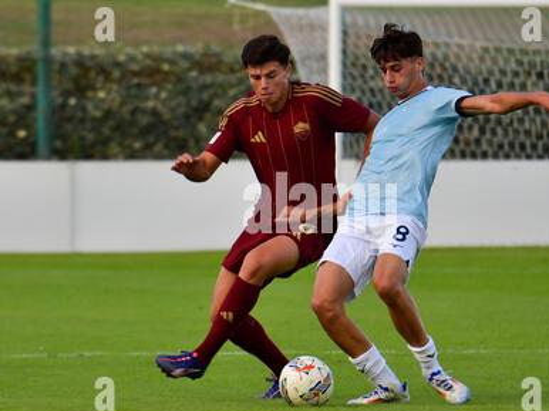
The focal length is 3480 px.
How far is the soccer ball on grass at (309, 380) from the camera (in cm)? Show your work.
Edge pixels: (279, 380), (334, 380)
True size: about 27.6 cm
Size in the image = 334 - 279 = 55 px
Depth = focal length * true size / size in the image = 3480 * 27.6 / 55 = 1746.3 cm
